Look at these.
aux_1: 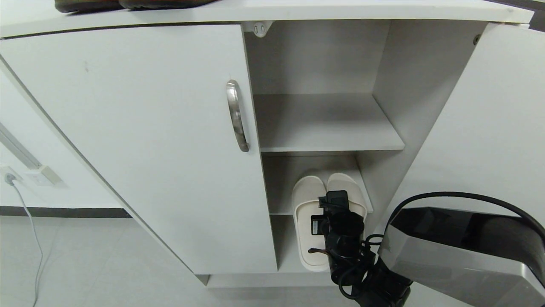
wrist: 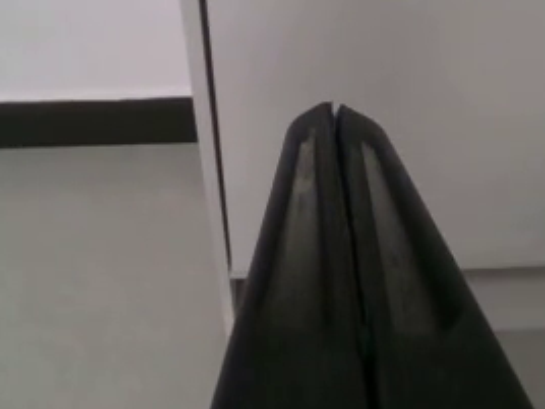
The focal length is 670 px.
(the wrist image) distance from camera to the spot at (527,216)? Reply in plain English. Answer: From where the picture was taken, the spot at (527,216) is about 46.5 centimeters away.
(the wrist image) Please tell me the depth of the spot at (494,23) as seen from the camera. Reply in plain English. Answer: The spot at (494,23) appears at a camera distance of 32.4 centimeters.
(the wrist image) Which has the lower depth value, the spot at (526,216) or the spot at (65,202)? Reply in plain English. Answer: In the comparison between the spot at (526,216) and the spot at (65,202), the closer to the camera is the spot at (526,216).
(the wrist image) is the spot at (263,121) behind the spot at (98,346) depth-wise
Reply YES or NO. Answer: NO.
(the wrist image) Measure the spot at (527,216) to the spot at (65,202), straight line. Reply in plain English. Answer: Measured point to point, the spot at (527,216) and the spot at (65,202) are 46.1 centimeters apart.
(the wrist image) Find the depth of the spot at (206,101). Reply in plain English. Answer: The depth of the spot at (206,101) is 34.8 centimeters.
